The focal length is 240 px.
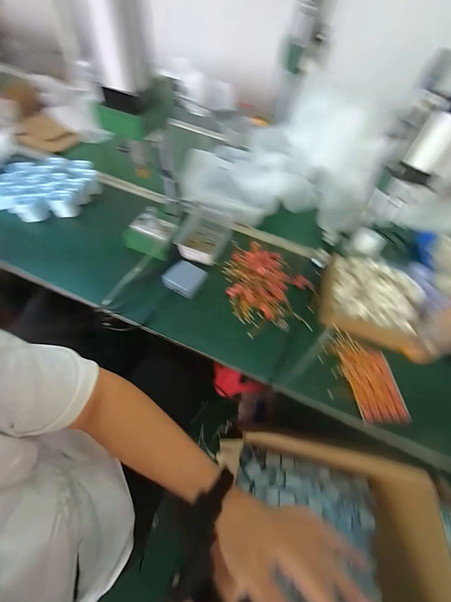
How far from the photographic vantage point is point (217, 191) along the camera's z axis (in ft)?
2.438

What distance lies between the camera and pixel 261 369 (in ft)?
1.703

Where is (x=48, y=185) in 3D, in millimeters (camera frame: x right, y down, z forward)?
(-510, -332, 680)

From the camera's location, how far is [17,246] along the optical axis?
684 millimetres

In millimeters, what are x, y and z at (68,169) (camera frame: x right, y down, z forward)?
(-483, -405, 724)

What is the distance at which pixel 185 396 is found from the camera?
1141mm

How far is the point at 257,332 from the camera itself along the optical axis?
0.568 meters

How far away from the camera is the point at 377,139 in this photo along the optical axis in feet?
2.448

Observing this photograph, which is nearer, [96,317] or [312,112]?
[96,317]

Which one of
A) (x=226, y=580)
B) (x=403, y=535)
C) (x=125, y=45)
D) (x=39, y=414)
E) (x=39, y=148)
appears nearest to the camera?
(x=39, y=414)

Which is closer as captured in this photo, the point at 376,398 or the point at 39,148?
the point at 376,398

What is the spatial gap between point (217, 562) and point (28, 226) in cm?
89.1

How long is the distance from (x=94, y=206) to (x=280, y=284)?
61.8cm

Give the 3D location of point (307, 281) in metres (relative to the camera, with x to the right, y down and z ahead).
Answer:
(0.223, -0.054, 0.640)

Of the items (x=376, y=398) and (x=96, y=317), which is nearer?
(x=376, y=398)

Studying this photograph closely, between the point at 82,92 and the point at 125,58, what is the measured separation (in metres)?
0.627

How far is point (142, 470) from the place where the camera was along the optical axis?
34.3 centimetres

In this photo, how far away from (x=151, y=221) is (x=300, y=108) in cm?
67.8

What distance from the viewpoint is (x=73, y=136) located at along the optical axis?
90.3 cm

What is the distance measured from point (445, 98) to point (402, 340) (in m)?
0.479

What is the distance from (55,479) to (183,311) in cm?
37.7

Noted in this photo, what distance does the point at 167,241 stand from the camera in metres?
0.616

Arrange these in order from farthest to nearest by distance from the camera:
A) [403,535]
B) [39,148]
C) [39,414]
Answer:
[39,148], [403,535], [39,414]
